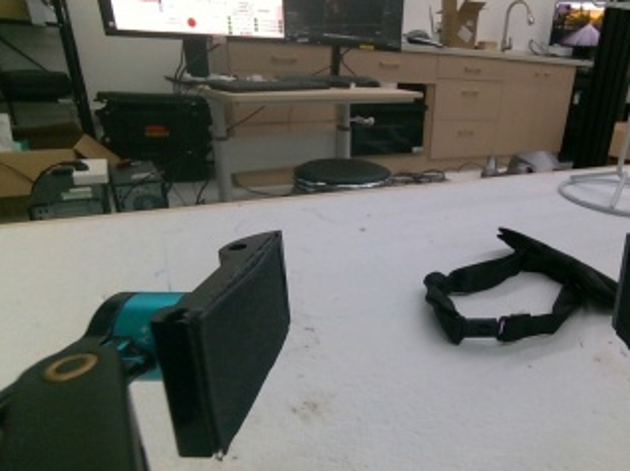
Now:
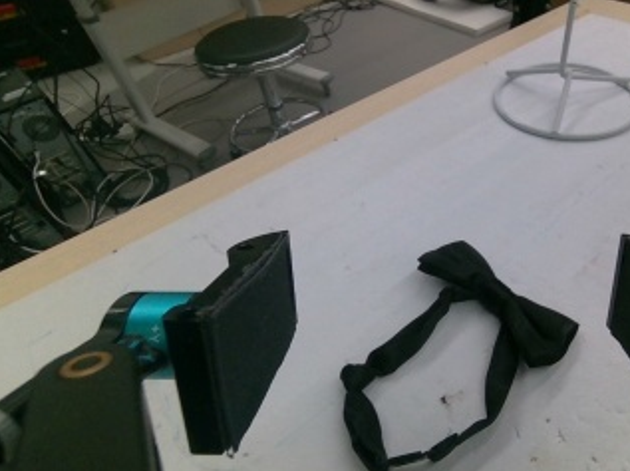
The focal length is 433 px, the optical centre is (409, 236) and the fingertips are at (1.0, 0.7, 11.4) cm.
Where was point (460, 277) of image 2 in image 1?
[532, 245]
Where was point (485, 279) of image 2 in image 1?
[554, 251]
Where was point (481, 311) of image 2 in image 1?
[547, 279]
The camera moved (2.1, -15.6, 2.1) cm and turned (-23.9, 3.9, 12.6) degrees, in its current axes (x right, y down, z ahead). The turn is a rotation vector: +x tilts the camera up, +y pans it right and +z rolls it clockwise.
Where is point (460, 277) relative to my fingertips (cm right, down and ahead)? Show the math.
In image 1: (532, 245)
Lens distortion: small
Without the rotation = (532, 245) rotated by (23.9, -3.9, -12.6) degrees = (489, 31)
Parallax in y = 31 − 277 = -246 px
Pixels from centre = 31 − 236 = -205 px
Depth = (focal length × move down − pixels from centre × move ahead) ÷ parallax = (433 × (-15.6) − (-205) × 2.1) ÷ (-246) = (-6754.8 − (-430.5)) ÷ (-246) = -6324.3 ÷ (-246) = 25.7 cm
Right of the camera = (x − centre x) × depth ÷ focal length = (460 − 409) × 25.7 ÷ 433 = 3.0 cm
Down from the camera = (y − centre y) × depth ÷ focal length = (277 − 236) × 25.7 ÷ 433 = 2.4 cm
From the fingertips = (right, down, depth) − fingertips = (3.0, 2.4, 25.7) − (1.0, 0.7, 11.4) = (2.0, 1.7, 14.3) cm
Between the fingers? no
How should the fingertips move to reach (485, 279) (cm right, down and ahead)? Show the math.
In image 1: (554, 251)
Lens distortion: small
Without the rotation = (554, 251) rotated by (23.9, -3.9, -12.6) degrees = (512, 32)
Parallax in y = 32 − 279 = -247 px
Pixels from centre = 32 − 236 = -204 px
Depth = (focal length × move down − pixels from centre × move ahead) ÷ parallax = (433 × (-15.6) − (-204) × 2.1) ÷ (-247) = (-6754.8 − (-428.4)) ÷ (-247) = -6326.4 ÷ (-247) = 25.6 cm
Right of the camera = (x − centre x) × depth ÷ focal length = (485 − 409) × 25.6 ÷ 433 = 4.5 cm
Down from the camera = (y − centre y) × depth ÷ focal length = (279 − 236) × 25.6 ÷ 433 = 2.5 cm
From the fingertips = (right, down, depth) − fingertips = (4.5, 2.5, 25.6) − (1.0, 0.7, 11.4) = (3.5, 1.8, 14.2) cm
Between the fingers? no
